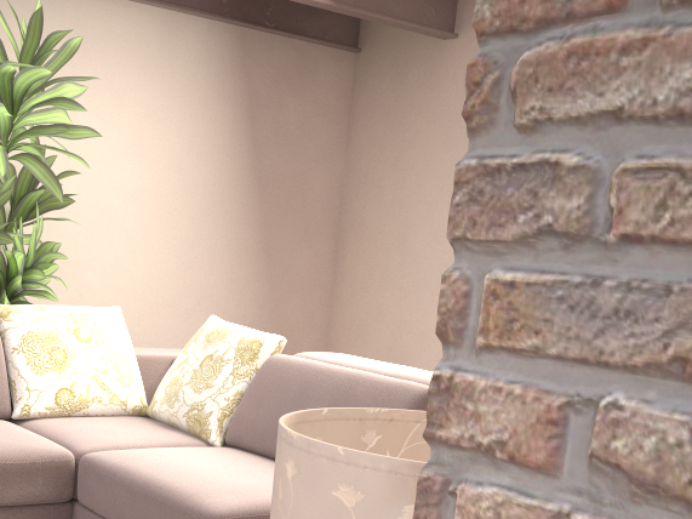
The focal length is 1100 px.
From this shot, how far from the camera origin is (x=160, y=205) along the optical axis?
523 cm

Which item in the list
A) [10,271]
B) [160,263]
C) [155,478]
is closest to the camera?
[155,478]

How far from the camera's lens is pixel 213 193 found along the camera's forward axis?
17.7 ft

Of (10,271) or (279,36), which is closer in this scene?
(10,271)

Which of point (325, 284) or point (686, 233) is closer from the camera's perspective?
point (686, 233)

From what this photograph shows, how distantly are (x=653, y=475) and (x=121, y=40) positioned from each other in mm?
4661

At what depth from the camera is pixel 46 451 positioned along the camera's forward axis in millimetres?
3199

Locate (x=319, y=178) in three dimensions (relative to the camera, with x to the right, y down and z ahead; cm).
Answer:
(-14, -39, 579)

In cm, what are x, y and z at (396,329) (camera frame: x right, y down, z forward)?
(25, 34, 546)

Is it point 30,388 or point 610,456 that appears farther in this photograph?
point 30,388

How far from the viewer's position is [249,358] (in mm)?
3674

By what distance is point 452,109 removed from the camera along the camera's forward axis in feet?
17.4

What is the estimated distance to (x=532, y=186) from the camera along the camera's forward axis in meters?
0.81

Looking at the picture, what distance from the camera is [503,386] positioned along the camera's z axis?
31.9 inches

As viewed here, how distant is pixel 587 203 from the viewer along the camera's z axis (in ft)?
2.53

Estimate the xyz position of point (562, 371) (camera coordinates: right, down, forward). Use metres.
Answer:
(0.15, 0.08, 0.78)

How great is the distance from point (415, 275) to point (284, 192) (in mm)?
805

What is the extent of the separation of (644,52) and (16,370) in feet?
10.7

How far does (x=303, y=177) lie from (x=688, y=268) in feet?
16.6

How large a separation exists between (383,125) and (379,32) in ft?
1.48

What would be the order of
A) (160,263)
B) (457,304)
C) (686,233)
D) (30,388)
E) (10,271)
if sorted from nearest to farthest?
(686,233), (457,304), (30,388), (10,271), (160,263)

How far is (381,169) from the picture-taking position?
5650 millimetres

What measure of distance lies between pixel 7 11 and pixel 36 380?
5.88ft
